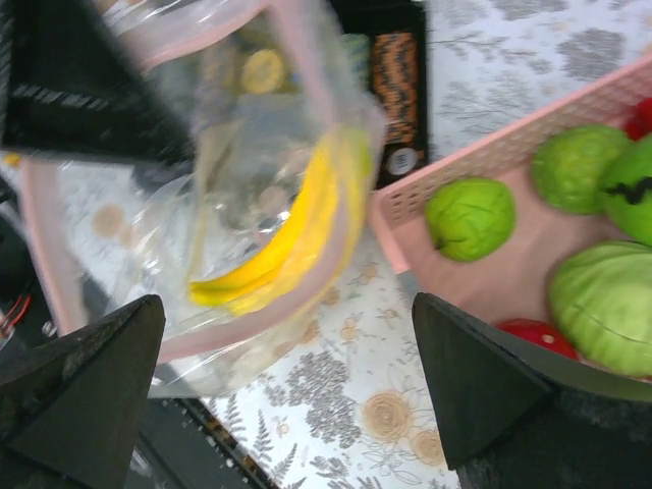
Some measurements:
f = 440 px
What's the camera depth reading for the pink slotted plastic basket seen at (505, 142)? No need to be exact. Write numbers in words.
Three hundred fifty-eight millimetres

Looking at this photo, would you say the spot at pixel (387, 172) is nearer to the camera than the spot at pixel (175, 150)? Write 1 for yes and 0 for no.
0

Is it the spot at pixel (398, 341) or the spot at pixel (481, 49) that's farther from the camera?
The spot at pixel (481, 49)

